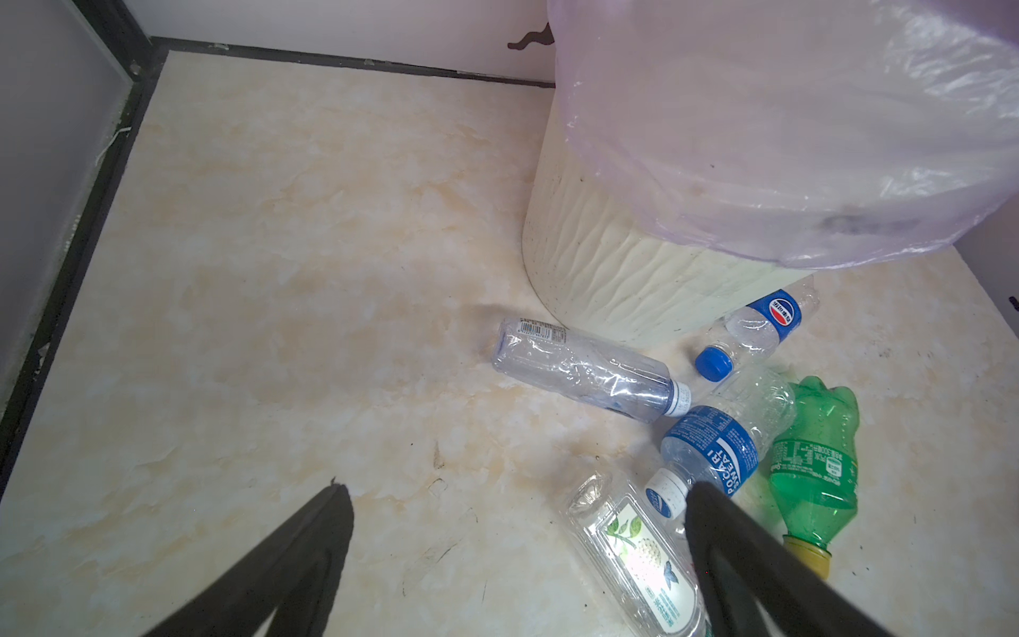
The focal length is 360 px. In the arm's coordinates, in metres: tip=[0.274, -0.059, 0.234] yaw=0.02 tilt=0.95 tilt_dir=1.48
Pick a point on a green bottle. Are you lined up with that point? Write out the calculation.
Green bottle: pixel (812, 481)
Spot straight below the gripper: (467, 503)
Gap right in the picture: about 0.291 m
Gap up in the picture: about 0.013 m
Picture right, in the arm's axes = (cos(yaw), sin(yaw)) = (cos(0.02), sin(0.02)) = (1.000, 0.020)
Picture up, in the arm's axes = (-sin(yaw), cos(yaw)) = (-0.020, 1.000)
Move = gap right * picture right + gap up * picture up = 0.291 * (1.000, 0.020) + 0.013 * (-0.020, 1.000) = (0.291, 0.019) m
New position = tip + move = (0.274, -0.059) + (0.291, 0.019) = (0.565, -0.040) m
Length of the move = sqrt(0.291^2 + 0.019^2) = 0.292 m
Lined up (within 0.02 m)? 0.292 >= 0.02, so no
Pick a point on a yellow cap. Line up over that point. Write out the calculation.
Yellow cap: pixel (822, 558)
Spot straight below the gripper: (467, 503)
Gap right in the picture: about 0.283 m
Gap up in the picture: about -0.039 m
Picture right, in the arm's axes = (cos(yaw), sin(yaw)) = (cos(0.02), sin(0.02)) = (1.000, 0.020)
Picture up, in the arm's axes = (-sin(yaw), cos(yaw)) = (-0.020, 1.000)
Move = gap right * picture right + gap up * picture up = 0.283 * (1.000, 0.020) + (-0.039) * (-0.020, 1.000) = (0.284, -0.033) m
New position = tip + move = (0.274, -0.059) + (0.284, -0.033) = (0.558, -0.092) m
Length of the move = sqrt(0.284^2 + (-0.033)^2) = 0.286 m
Lined up already (within 0.02 m)? 0.286 >= 0.02, so no
